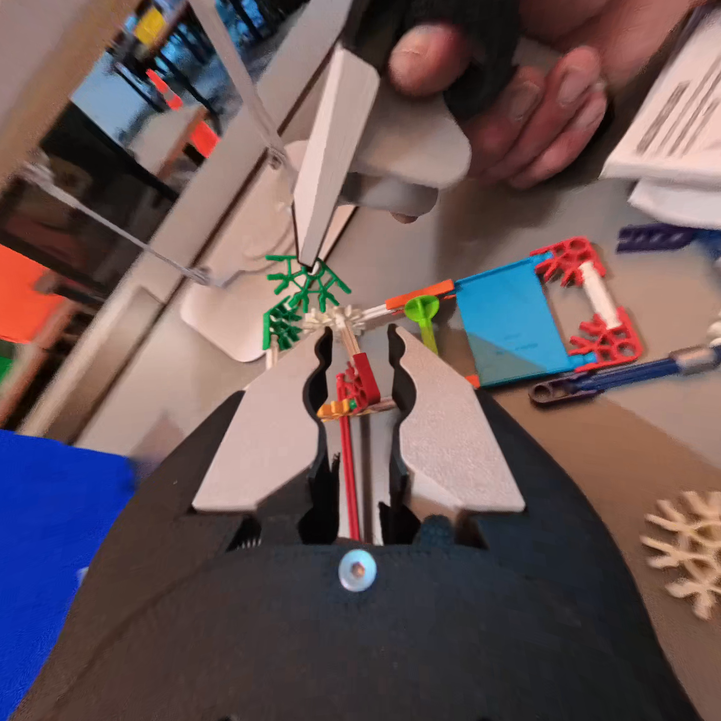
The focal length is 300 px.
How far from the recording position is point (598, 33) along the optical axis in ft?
0.401

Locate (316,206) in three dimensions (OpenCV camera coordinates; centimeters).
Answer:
(-1.6, -5.5, 10.8)

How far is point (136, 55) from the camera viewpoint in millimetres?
3149

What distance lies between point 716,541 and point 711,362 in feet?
0.195

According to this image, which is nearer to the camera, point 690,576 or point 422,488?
point 422,488

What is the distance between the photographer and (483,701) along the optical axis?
3.7 cm

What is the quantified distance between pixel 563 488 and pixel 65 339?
2055 mm

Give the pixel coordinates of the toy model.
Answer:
(335, 323)

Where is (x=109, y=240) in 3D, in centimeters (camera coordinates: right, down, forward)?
(-87.1, -41.6, 104.8)

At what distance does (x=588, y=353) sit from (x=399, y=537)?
0.116 metres

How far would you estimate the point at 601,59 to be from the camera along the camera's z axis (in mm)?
128

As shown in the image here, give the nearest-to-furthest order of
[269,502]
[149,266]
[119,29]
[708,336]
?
1. [269,502]
2. [708,336]
3. [119,29]
4. [149,266]

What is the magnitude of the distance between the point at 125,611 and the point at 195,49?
6.250 meters

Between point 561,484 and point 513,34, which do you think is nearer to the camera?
point 561,484

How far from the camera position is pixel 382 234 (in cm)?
22.1

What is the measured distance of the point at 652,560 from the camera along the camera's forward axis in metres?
0.102

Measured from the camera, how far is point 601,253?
0.143 metres

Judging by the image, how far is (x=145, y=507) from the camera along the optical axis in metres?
0.062
